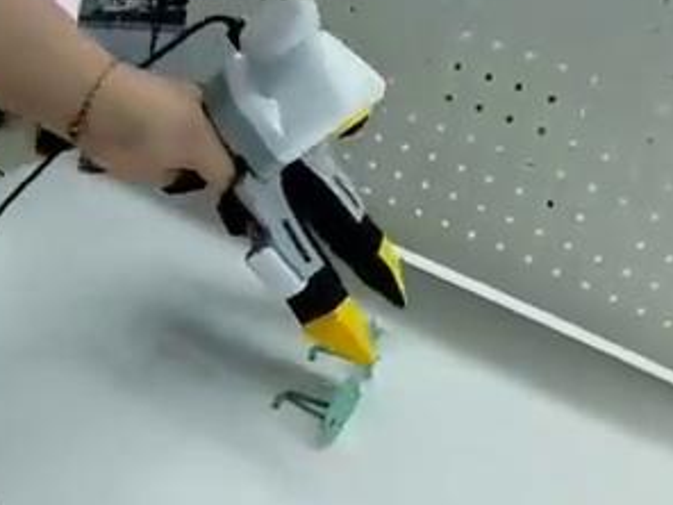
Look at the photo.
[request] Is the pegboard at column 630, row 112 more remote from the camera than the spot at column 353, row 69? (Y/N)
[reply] Y
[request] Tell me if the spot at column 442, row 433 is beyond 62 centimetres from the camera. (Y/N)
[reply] N
